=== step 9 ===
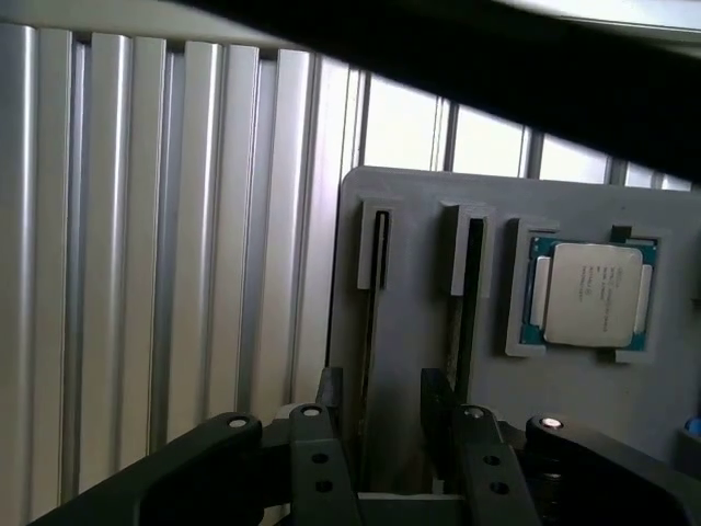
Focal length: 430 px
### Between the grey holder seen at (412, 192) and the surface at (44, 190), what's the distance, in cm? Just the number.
16.3

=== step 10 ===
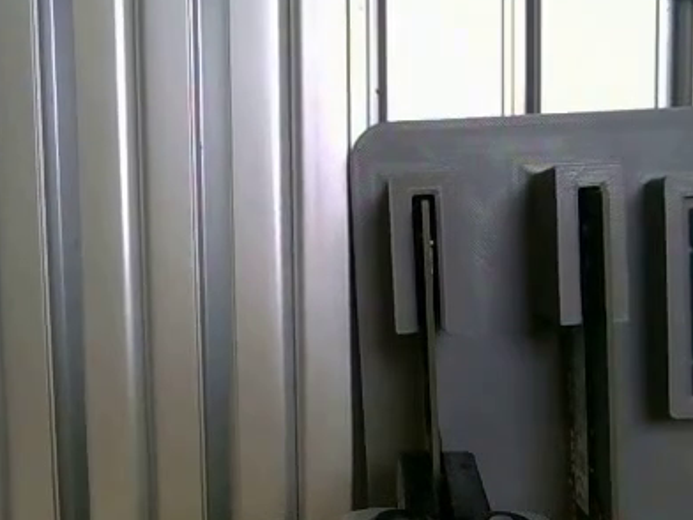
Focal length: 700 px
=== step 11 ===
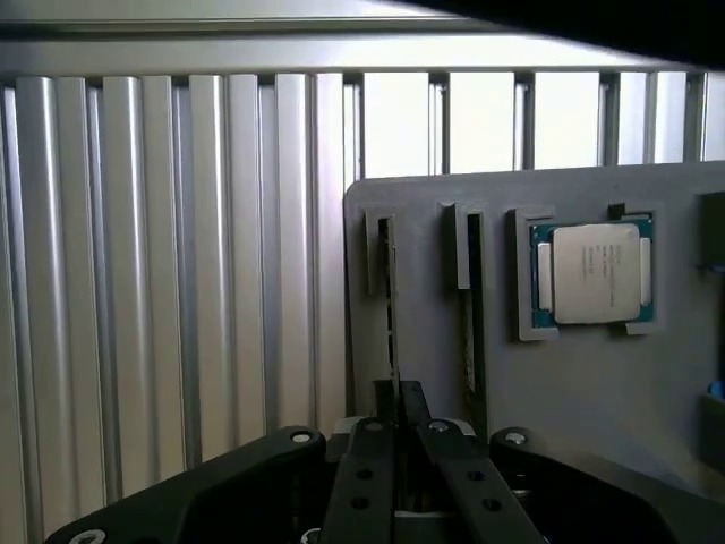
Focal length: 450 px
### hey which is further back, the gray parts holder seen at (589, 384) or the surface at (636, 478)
gray parts holder seen at (589, 384)

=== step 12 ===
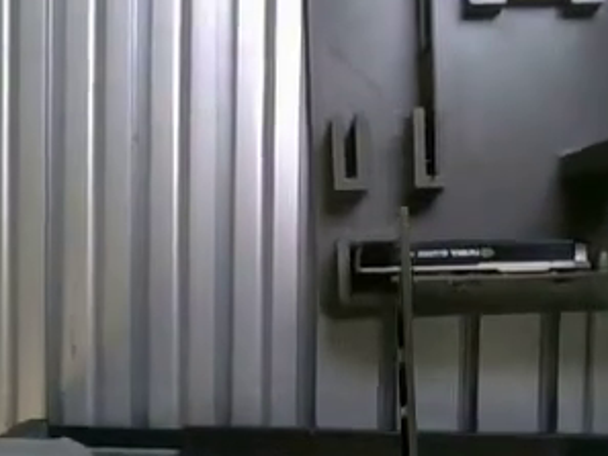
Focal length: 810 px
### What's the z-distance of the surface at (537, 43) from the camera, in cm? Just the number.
38.2

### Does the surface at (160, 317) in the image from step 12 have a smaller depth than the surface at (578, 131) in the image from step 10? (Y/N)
N.

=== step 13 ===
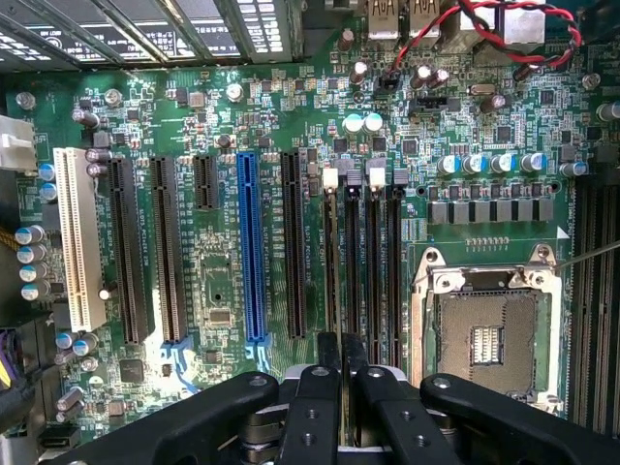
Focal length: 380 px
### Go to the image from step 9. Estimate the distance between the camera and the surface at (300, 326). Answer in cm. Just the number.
19.6

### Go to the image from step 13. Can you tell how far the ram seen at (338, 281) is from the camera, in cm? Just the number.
18.6

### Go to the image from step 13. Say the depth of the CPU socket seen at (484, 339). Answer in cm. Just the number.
19.4

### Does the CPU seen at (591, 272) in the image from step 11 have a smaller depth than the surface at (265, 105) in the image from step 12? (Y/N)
Y.

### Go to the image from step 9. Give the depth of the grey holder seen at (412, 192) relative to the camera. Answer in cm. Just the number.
18.7

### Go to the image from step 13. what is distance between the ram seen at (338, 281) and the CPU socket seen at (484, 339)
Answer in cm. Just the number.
8.2

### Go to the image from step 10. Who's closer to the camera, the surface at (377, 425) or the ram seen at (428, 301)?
ram seen at (428, 301)

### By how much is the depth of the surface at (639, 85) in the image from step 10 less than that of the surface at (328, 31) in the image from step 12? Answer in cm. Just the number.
20.7

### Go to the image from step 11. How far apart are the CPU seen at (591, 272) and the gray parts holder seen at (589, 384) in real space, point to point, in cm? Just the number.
5.6

